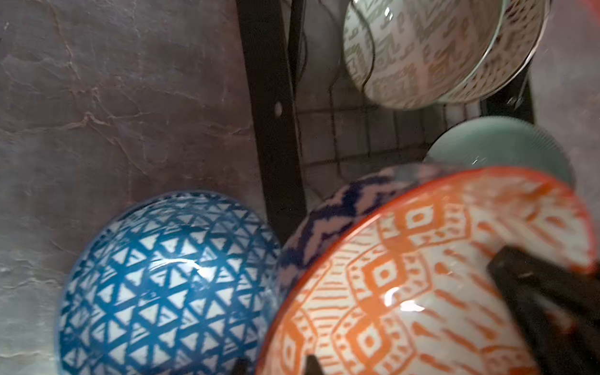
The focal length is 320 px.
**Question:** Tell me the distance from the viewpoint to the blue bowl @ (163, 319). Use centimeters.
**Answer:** About 17.4 cm.

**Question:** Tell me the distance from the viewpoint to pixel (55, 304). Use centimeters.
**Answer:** About 17.1 cm.

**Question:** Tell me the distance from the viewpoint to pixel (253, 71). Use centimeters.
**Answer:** About 20.9 cm.

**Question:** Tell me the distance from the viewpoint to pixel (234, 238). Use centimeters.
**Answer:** About 18.7 cm.

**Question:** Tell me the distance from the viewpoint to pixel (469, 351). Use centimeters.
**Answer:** About 14.6 cm.

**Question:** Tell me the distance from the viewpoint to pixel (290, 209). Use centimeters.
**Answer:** About 19.4 cm.

